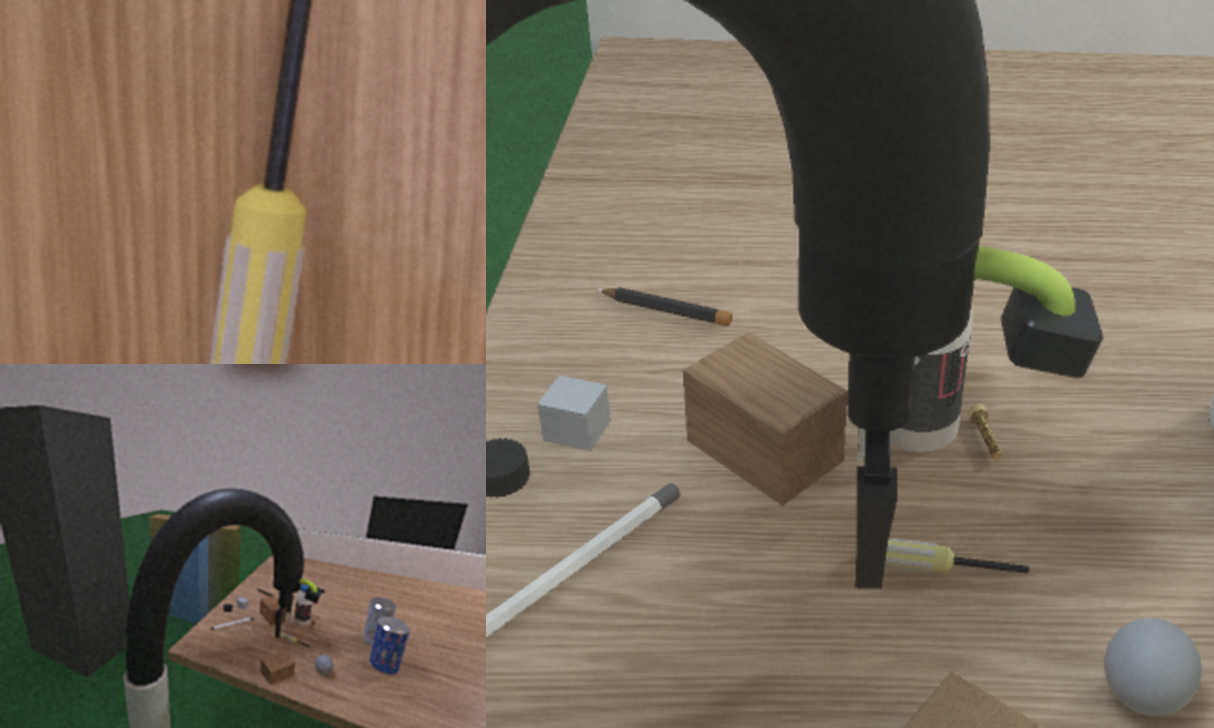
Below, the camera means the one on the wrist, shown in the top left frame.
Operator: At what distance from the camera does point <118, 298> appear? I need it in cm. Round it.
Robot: Around 15 cm.
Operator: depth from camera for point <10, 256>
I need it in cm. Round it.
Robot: Estimated at 15 cm.
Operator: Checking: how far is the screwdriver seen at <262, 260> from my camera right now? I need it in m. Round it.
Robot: About 0.13 m.
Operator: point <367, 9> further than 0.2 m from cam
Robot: nope
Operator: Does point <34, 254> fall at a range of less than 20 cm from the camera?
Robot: yep
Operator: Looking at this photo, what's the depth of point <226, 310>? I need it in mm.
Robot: It's roughly 138 mm from the lens.
